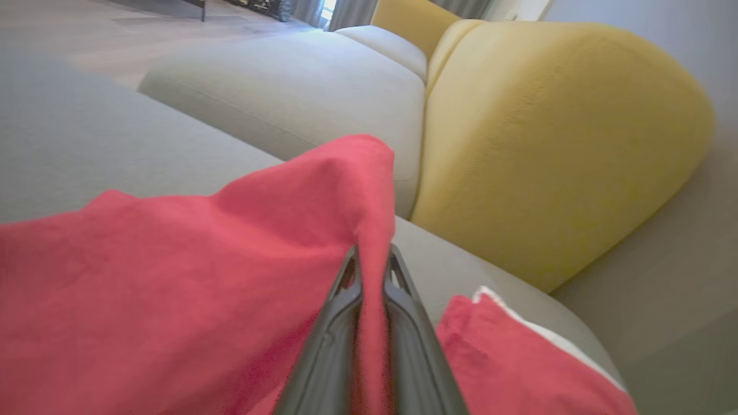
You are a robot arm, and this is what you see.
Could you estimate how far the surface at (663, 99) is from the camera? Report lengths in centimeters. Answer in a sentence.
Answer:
The surface at (663, 99) sits 33.5 centimeters from the camera.
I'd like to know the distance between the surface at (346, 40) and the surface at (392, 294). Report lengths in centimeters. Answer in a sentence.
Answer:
The estimated distance from the surface at (392, 294) to the surface at (346, 40) is 139.1 centimeters.
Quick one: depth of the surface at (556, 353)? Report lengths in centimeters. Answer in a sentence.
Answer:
The distance from the camera to the surface at (556, 353) is 22.0 centimeters.
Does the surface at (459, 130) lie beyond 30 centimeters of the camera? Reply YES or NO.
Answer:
YES
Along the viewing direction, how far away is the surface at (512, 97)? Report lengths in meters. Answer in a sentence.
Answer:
The camera sees the surface at (512, 97) at a depth of 0.396 meters.
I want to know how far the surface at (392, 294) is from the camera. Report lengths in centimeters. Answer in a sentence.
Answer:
The camera sees the surface at (392, 294) at a depth of 8.0 centimeters.
